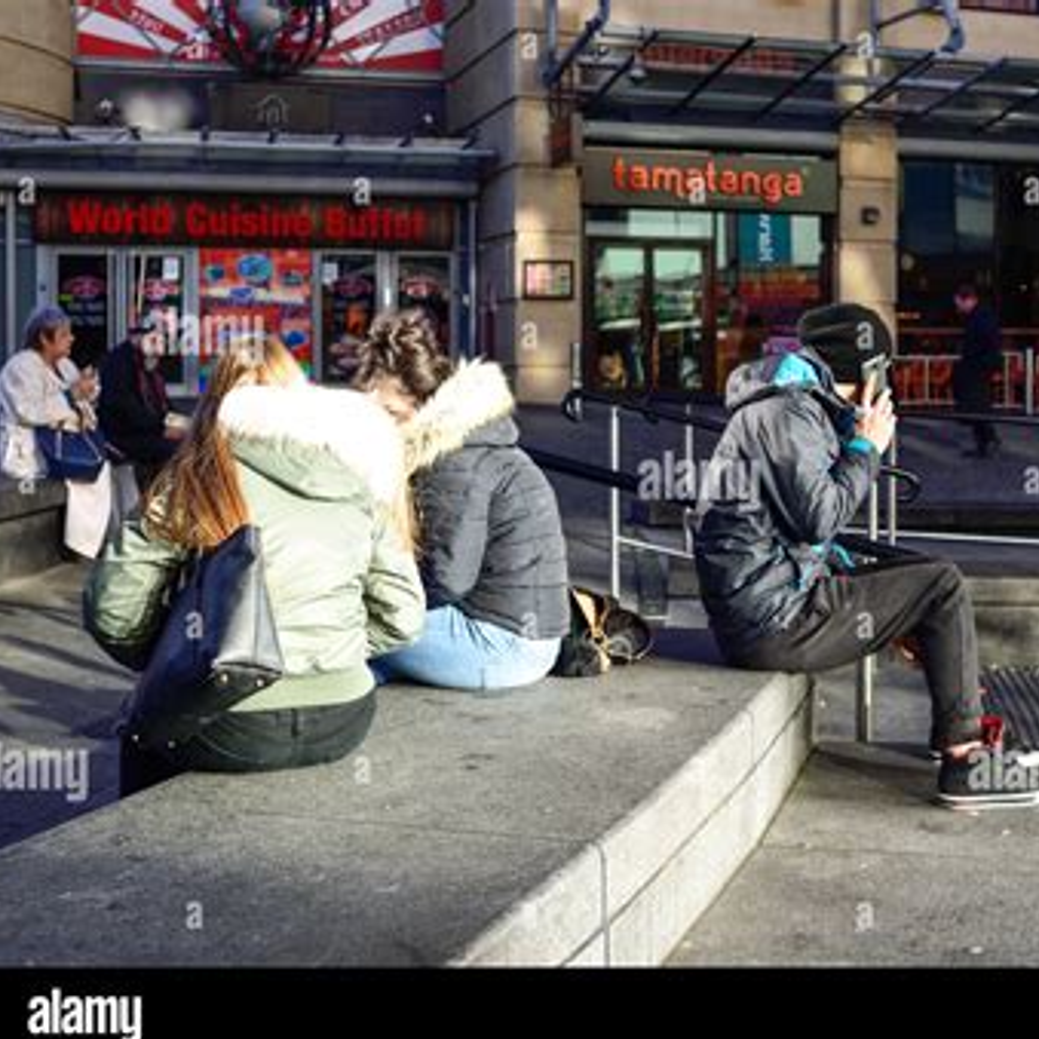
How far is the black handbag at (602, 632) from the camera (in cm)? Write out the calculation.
Endpoints: (561, 642), (652, 642)
True size ≈ 29.3 cm
Apparent size = 652 − 561 = 91 px
Focal length ≈ 1750 px
Depth = focal length × true size / apparent size = 1750 × 29.3 / 91 = 563.5 cm
